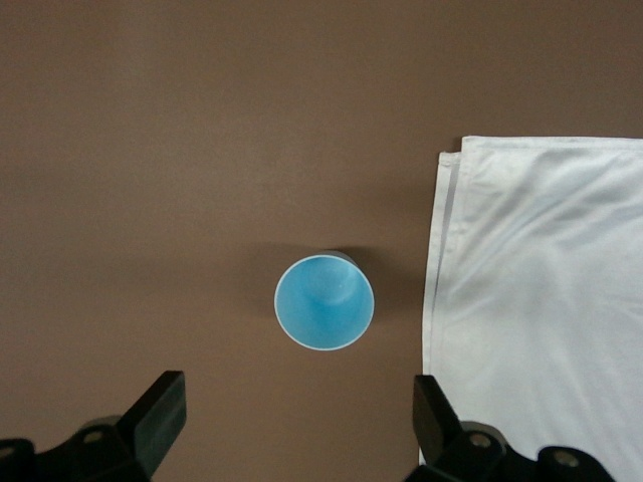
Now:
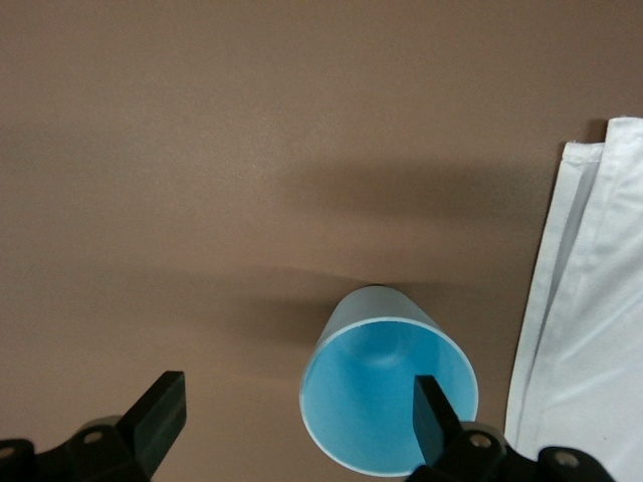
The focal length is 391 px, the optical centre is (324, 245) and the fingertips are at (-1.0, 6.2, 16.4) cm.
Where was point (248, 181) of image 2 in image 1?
[243, 187]
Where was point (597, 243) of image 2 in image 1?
[465, 215]
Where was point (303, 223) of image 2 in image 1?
[280, 212]
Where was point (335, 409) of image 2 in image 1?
[299, 320]
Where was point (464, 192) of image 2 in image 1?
[381, 186]
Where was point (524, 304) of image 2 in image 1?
[426, 258]
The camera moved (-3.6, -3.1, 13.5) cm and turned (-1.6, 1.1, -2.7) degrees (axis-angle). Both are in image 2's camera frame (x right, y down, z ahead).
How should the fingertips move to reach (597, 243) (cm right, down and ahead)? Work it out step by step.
Same point in image 1: (465, 215)
Lens distortion: small
Without the rotation = (465, 215) rotated by (1.6, -1.1, 2.7) degrees = (458, 211)
Shift in x = 458 - 597 = -139 px
Pixels from centre = 458 - 324 = 134 px
Depth = (focal length · move right - pixels from centre · move ahead) / shift = (391 · (-3.6) - 134 · 13.5) / (-139) = (-1407.6 - 1809) / (-139) = -3216.6 / (-139) = 23.1 cm
Right of the camera ≈ 16.3 cm
Down from the camera ≈ -0.1 cm
Offset = (right, down, depth) - fingertips = (16.3, -0.1, 23.1) - (-1.0, 6.2, 16.4) = (17.3, -6.3, 6.7) cm
Between the fingers? no
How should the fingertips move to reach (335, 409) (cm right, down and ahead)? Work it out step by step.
Same point in image 1: (299, 320)
Lens distortion: small
Without the rotation = (299, 320) rotated by (1.6, -1.1, 2.7) degrees = (288, 307)
Shift in y = 307 - 409 = -102 px
Pixels from centre = 307 - 245 = 62 px
Depth = (focal length · move down - pixels from centre · move ahead) / shift = (391 · (-3.1) - 62 · 13.5) / (-102) = (-1212.1 - 837) / (-102) = -2049.1 / (-102) = 20.1 cm
Right of the camera = (x - centre x) · depth / focal length = (335 - 324) · 20.1 / 391 = 0.6 cm
Down from the camera = (y - centre y) · depth / focal length = (409 - 245) · 20.1 / 391 = 8.4 cm
Offset = (right, down, depth) - fingertips = (0.6, 8.4, 20.1) - (-1.0, 6.2, 16.4) = (1.6, 2.2, 3.7) cm
Between the fingers? no
